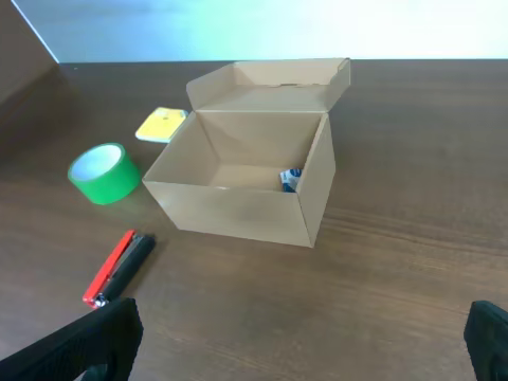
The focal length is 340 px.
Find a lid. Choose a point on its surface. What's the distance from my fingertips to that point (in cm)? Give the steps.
Where the fingertips would meet: at (303, 315), depth ≈ 9.5 cm
Lid: at (296, 85), depth ≈ 54.6 cm
Forward = object depth − fingertip depth = 54.6 − 9.5 = 45.1 cm
Right of the fingertips ≈ -1.1 cm
Down from the fingertips ≈ -20.0 cm
Straight-line distance = √(forward² + right² + down²) = √(45.1² + (-1.1)² + (-20.0)²) = 49.3 cm
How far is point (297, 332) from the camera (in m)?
0.348
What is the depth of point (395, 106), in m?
0.571
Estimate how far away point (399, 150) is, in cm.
49.9
